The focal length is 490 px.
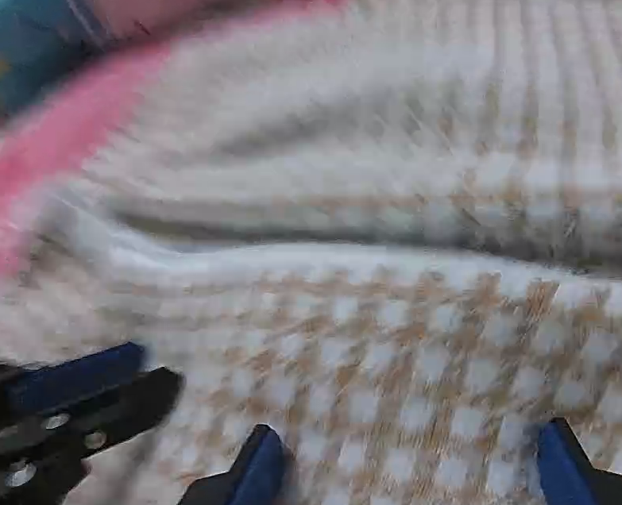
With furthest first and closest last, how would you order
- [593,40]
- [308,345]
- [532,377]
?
1. [593,40]
2. [308,345]
3. [532,377]

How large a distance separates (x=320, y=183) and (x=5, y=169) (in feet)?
1.669

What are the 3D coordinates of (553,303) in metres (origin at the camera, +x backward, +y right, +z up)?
(-0.111, 0.060, -0.012)

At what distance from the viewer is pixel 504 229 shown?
0.123 m

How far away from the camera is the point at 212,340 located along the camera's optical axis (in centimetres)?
15.3

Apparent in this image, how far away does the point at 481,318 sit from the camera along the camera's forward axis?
0.387ft

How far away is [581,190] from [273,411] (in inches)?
4.10

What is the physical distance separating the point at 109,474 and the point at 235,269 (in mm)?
82

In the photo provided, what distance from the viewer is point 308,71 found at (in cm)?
21.8

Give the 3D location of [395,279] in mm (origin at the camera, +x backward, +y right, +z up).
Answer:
(-135, 23, -8)

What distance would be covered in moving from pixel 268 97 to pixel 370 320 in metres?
0.131

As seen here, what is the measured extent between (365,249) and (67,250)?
163mm

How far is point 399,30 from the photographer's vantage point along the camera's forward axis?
215mm

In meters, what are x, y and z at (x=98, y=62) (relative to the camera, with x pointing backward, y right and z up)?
(-0.664, -0.335, 0.294)

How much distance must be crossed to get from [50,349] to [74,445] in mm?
100

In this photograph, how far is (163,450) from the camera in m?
0.137

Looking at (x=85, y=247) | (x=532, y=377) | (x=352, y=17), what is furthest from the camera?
(x=352, y=17)

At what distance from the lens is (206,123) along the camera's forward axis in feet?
0.776

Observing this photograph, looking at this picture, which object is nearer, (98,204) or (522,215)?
(522,215)

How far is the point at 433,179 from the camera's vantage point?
0.138m

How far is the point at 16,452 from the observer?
4.35 inches

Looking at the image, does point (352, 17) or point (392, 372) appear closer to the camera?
point (392, 372)
